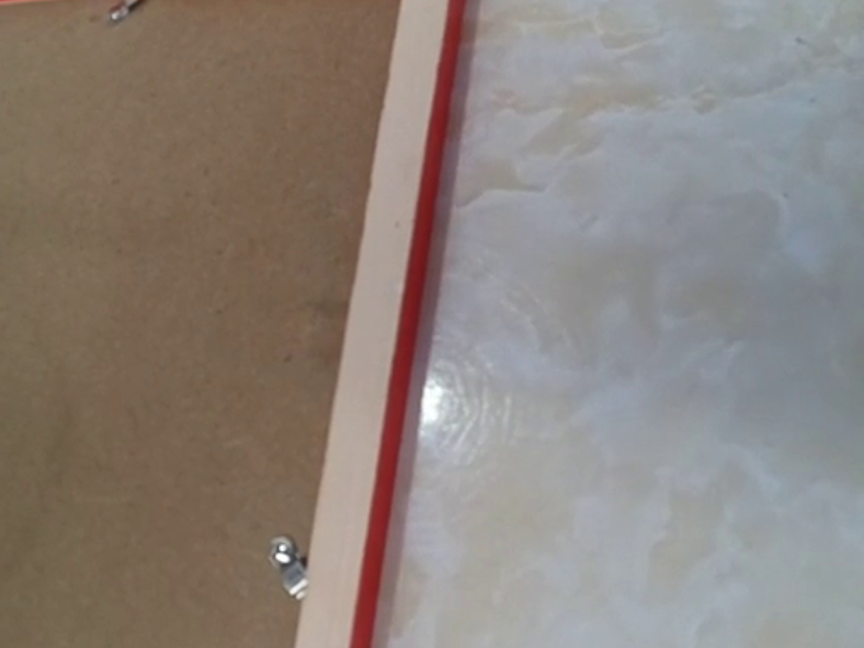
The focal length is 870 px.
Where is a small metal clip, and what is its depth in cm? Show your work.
Location: (284, 555)
Edges: (276, 538), (305, 594)
Size in the image = √((305 - 276)² + (594 - 538)²) = 63 px
Actual size ≈ 1.8 cm
Depth = focal length · actual size / size in the image = 870 · 1.8 / 63 = 24.9 cm
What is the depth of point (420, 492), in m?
0.244
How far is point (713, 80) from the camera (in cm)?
25.6
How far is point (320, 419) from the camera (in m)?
0.246
